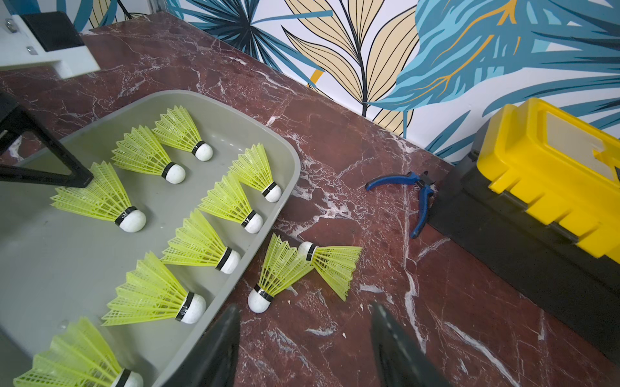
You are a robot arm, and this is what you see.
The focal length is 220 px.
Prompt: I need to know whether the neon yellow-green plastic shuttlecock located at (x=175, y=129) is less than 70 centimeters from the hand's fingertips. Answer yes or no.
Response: yes

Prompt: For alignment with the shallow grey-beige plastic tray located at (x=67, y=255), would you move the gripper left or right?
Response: left

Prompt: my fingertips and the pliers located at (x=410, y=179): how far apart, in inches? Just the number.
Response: 15

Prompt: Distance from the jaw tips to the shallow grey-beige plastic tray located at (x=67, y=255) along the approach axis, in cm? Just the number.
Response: 12

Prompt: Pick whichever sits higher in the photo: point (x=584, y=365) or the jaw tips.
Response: the jaw tips

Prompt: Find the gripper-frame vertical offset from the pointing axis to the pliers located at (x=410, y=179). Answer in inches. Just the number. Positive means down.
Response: 3

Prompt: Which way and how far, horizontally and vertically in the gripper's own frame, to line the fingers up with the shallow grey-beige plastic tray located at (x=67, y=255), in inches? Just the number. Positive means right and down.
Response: -11, 3

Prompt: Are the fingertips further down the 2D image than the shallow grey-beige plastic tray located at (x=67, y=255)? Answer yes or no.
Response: yes

